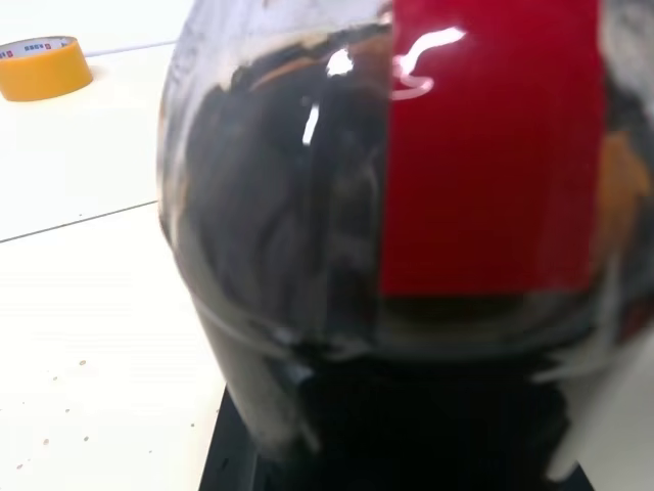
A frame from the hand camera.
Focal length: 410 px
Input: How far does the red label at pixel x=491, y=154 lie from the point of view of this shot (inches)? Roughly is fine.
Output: 3 inches.
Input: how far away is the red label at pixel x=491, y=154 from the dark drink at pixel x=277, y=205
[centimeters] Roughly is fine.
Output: 5 centimeters.
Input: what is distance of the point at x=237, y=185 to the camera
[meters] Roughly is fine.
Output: 0.09 meters.
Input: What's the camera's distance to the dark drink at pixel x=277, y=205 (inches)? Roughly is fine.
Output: 3 inches.
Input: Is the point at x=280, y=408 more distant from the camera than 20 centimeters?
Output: No.
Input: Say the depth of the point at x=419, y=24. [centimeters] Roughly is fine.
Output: 9 centimeters.
